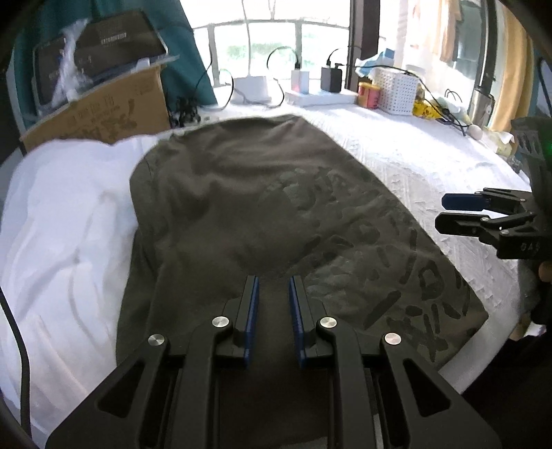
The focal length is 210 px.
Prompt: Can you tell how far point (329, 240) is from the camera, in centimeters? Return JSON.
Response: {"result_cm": 15.8}

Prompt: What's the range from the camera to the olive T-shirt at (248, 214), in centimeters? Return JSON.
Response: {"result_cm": 17.0}

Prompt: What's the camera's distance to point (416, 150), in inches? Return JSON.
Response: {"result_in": 11.6}

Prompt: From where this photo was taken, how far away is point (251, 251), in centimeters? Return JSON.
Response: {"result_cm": 14.8}

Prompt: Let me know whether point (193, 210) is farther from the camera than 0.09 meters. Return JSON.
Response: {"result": true}

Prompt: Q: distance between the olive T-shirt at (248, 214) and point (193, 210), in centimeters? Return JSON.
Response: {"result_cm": 4.6}

